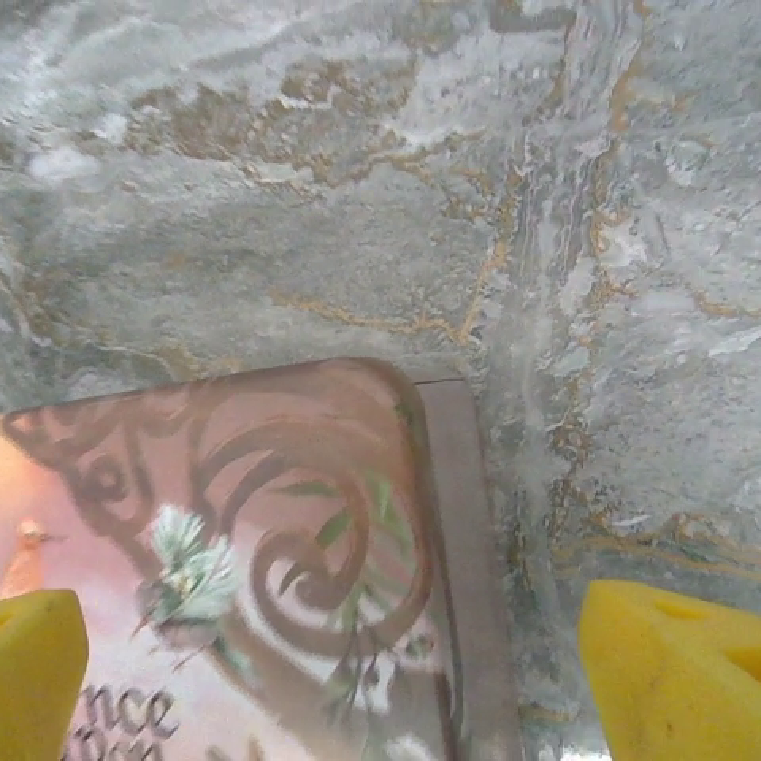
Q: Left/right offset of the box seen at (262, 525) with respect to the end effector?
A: Estimate: 1.5 cm left.
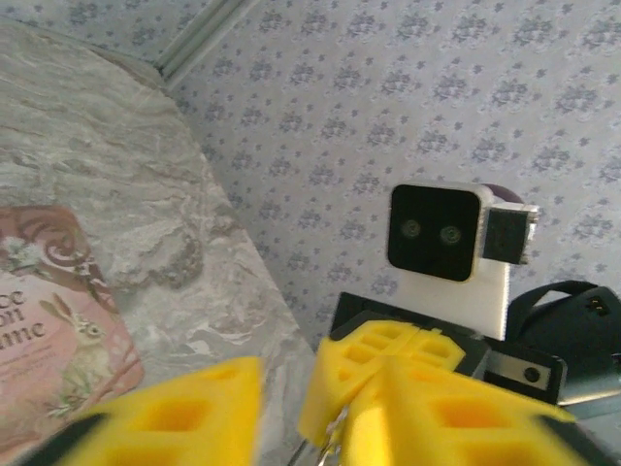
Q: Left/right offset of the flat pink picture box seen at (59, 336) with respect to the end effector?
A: Estimate: 20.0 cm left.
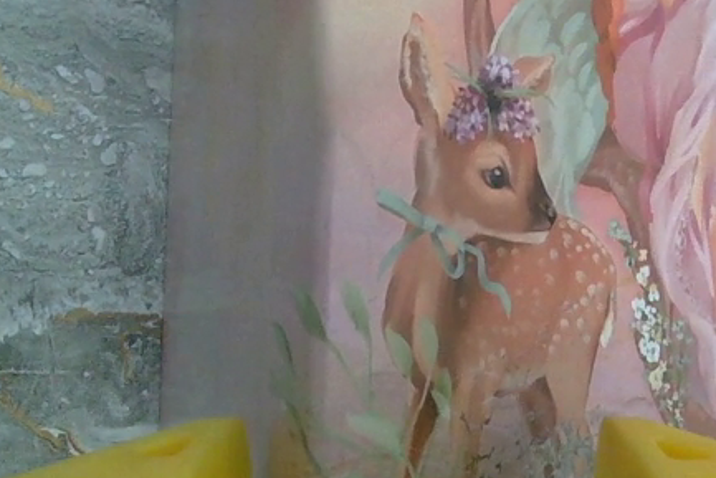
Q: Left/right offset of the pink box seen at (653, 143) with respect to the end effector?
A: Estimate: 4.3 cm right.
